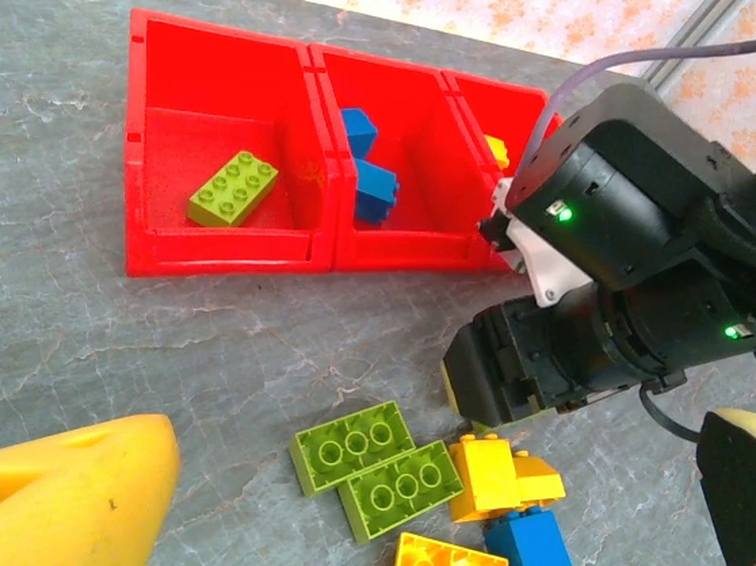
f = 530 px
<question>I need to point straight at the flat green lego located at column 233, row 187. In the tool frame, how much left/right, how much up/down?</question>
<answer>14.0 centimetres to the left, 5.5 centimetres down</answer>
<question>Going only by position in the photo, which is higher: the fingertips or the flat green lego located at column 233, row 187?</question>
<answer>The flat green lego located at column 233, row 187</answer>
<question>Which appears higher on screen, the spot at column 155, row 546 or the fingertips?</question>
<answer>The fingertips</answer>
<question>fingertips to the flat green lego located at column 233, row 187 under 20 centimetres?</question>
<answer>No</answer>
